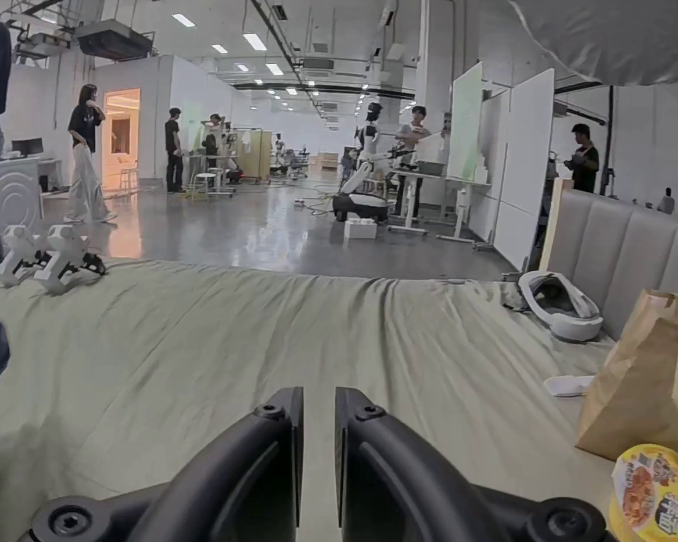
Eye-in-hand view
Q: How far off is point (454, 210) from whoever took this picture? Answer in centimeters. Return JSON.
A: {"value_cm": 510.0}
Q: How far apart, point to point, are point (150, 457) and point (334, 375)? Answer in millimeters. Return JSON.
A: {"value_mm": 325}
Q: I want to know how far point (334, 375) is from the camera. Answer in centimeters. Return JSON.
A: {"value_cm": 55.6}
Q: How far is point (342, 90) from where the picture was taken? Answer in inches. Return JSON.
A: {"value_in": 257.4}
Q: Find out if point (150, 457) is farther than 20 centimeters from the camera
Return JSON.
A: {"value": true}
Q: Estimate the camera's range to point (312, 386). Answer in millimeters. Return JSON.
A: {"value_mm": 525}
